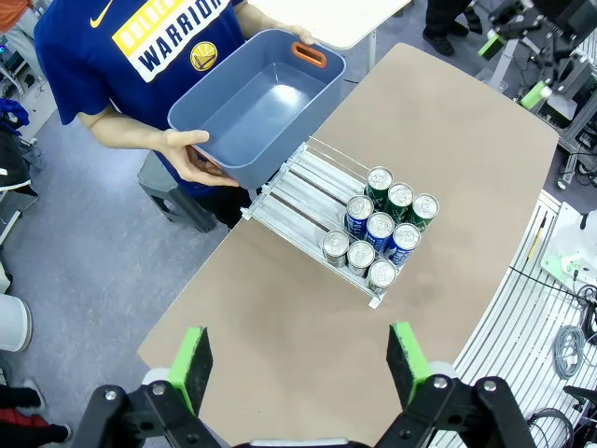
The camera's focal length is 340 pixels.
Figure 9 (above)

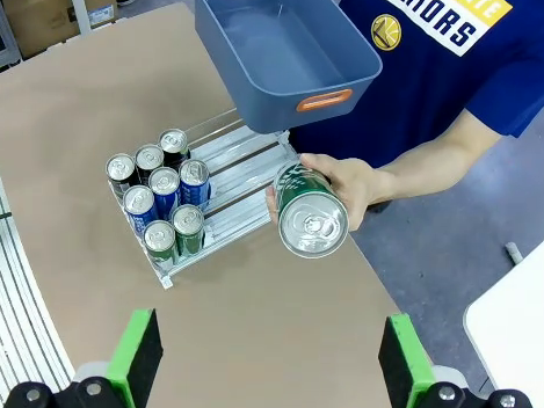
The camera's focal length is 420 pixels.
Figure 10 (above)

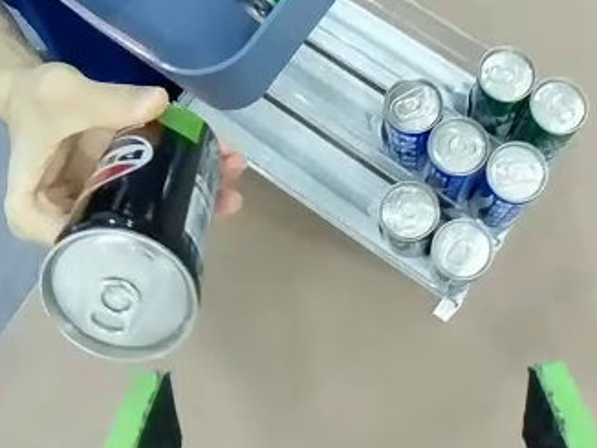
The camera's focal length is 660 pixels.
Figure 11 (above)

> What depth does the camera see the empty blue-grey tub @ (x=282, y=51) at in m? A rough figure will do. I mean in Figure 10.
0.65
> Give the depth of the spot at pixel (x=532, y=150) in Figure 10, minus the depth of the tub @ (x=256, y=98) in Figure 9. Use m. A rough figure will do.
1.61
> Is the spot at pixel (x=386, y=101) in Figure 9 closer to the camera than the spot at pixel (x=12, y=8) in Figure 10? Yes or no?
yes
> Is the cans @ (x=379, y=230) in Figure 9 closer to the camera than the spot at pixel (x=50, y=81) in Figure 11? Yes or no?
no
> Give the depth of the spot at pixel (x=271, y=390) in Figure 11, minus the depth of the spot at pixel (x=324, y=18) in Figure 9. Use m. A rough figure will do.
-0.38
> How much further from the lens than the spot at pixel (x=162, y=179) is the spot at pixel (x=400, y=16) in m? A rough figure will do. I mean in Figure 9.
0.77
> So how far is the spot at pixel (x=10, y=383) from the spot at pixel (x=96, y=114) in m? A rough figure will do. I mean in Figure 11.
0.51
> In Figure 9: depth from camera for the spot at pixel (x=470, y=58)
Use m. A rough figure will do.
2.01
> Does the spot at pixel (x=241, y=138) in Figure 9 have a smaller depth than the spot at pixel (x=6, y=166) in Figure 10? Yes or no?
yes
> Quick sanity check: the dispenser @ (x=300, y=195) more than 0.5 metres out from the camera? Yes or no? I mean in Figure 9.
yes
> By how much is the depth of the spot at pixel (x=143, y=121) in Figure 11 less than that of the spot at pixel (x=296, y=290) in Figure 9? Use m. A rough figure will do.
0.41
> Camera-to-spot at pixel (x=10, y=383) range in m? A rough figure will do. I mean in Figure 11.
0.71
